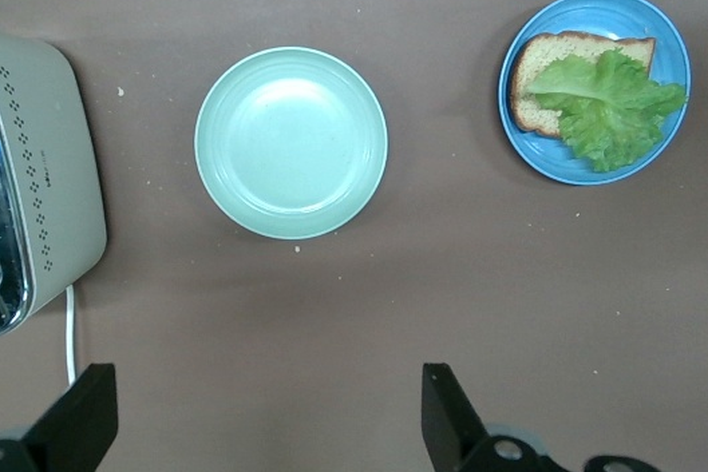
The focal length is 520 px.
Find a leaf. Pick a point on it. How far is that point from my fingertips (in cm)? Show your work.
Where the fingertips would meet: pixel (271, 374), depth ≈ 16.4 cm
Leaf: pixel (613, 108), depth ≈ 51.1 cm
Forward = object depth − fingertip depth = 51.1 − 16.4 = 34.7 cm
Right of the fingertips ≈ 31.8 cm
Down from the fingertips ≈ -13.1 cm
Straight-line distance = √(forward² + right² + down²) = √(34.7² + 31.8² + (-13.1)²) = 48.9 cm
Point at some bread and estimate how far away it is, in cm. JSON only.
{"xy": [545, 48], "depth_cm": 52.4}
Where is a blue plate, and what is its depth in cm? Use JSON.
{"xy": [608, 12], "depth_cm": 53.5}
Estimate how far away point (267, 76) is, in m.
0.534
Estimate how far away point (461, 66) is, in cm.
54.8
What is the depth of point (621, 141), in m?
0.518
